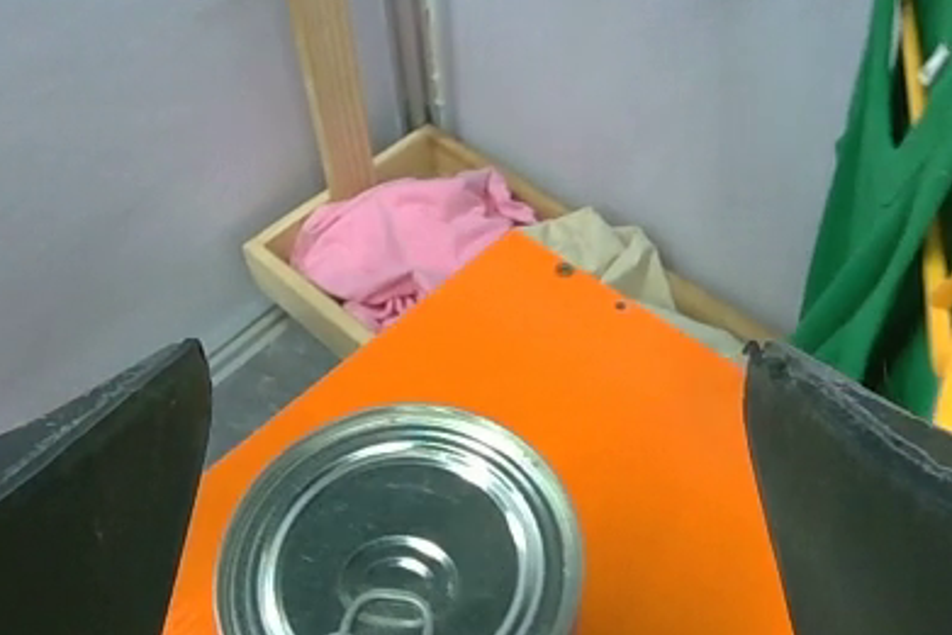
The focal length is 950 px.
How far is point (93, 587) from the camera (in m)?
0.105
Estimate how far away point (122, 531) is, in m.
0.113
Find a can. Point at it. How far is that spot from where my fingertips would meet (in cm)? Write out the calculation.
Where the fingertips would meet: at (472, 371), depth ≈ 14.9 cm
Can: at (400, 558), depth ≈ 22.1 cm
Forward = object depth - fingertip depth = 22.1 - 14.9 = 7.2 cm
Right of the fingertips ≈ -1.8 cm
Down from the fingertips ≈ 5.2 cm
Total distance = sqrt(forward^2 + right^2 + down^2) = sqrt(7.2^2 + (-1.8)^2 + 5.2^2) = 9.1 cm
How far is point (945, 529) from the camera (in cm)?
8.5
